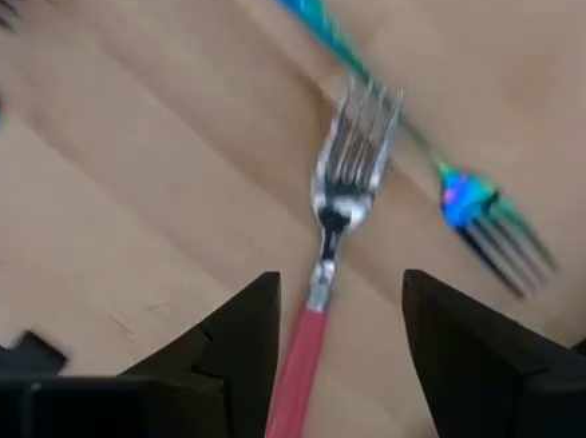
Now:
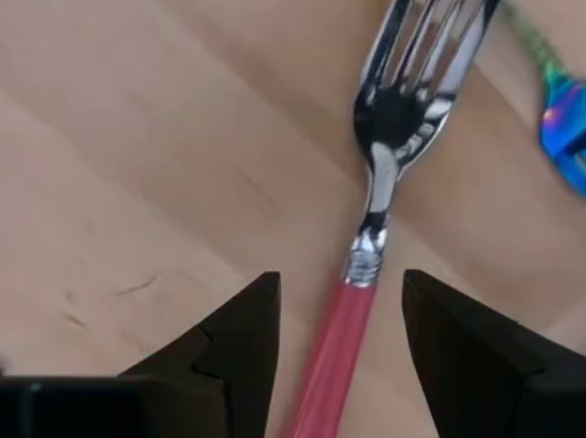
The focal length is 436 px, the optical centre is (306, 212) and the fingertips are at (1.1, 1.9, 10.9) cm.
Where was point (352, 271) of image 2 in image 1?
[311, 299]
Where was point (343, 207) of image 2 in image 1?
[306, 254]
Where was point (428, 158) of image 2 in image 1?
[366, 224]
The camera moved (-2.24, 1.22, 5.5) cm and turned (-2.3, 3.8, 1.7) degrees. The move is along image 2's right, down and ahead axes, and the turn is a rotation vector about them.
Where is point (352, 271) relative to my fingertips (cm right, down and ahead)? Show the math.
Match in image 1: (311, 299)
Lens distortion: small
Corrected for the turn = (311, 299) rotated by (2.3, -3.8, -1.7) degrees = (284, 281)
Parallax in x = 284 - 352 = -68 px
Pixels from centre = 284 - 306 = -22 px
Depth = (focal length · move right - pixels from centre · move ahead) / parallax = (436 · (-2.24) - (-22) · 5.5) / (-68) = (-976.64 - (-121)) / (-68) = -855.64 / (-68) = 12.6 cm
Right of the camera = (x - centre x) · depth / focal length = (352 - 306) · 12.6 / 436 = 1.3 cm
Down from the camera = (y - centre y) · depth / focal length = (271 - 212) · 12.6 / 436 = 1.7 cm
Offset = (right, down, depth) - fingertips = (1.3, 1.7, 12.6) - (1.1, 1.9, 10.9) = (0.2, -0.2, 1.7) cm
Would closing now pinch that exact spot? no
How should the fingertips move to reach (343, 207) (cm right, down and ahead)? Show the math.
Match in image 1: (306, 254)
Lens distortion: small
Corrected for the turn = (306, 254) rotated by (2.3, -3.8, -1.7) degrees = (278, 237)
Parallax in x = 278 - 343 = -65 px
Pixels from centre = 278 - 306 = -28 px
Depth = (focal length · move right - pixels from centre · move ahead) / parallax = (436 · (-2.24) - (-28) · 5.5) / (-65) = (-976.64 - (-154)) / (-65) = -822.64 / (-65) = 12.7 cm
Right of the camera = (x - centre x) · depth / focal length = (343 - 306) · 12.7 / 436 = 1.1 cm
Down from the camera = (y - centre y) · depth / focal length = (207 - 212) · 12.7 / 436 = -0.1 cm
Offset = (right, down, depth) - fingertips = (1.1, -0.1, 12.7) - (1.1, 1.9, 10.9) = (0.0, -2.0, 1.8) cm
Would closing now pinch that exact spot? no
